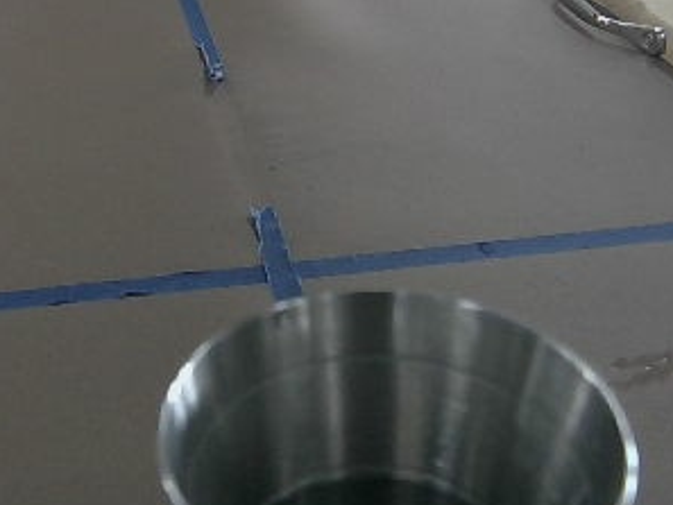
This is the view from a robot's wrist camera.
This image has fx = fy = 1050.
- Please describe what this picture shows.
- A shiny, round, open-topped metal container stands at the bottom of the view on a grey-brown surface marked with strips of blue tape, with part of a shiny metallic object visible in the top right corner.
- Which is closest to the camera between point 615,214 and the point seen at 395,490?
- The point seen at 395,490
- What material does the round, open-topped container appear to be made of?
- It appears to be made of shiny metal, such as stainless steel.
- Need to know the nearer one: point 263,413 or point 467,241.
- Point 263,413
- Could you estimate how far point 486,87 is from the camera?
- 475 mm
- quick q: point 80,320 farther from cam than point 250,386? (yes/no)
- Yes
